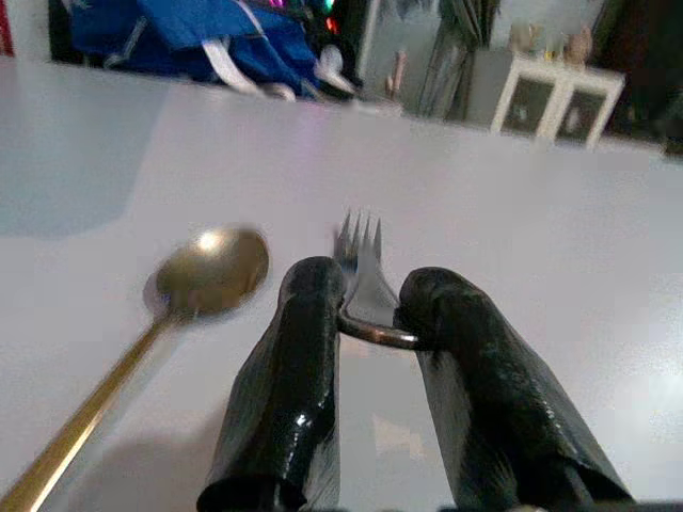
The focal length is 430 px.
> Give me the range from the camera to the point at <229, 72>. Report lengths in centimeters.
65.6
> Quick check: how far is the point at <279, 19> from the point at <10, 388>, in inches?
28.8
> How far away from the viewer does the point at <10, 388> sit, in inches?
4.8
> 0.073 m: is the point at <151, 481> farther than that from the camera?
yes
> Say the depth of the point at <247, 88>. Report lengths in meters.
0.652
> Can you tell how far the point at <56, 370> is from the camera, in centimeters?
12.9
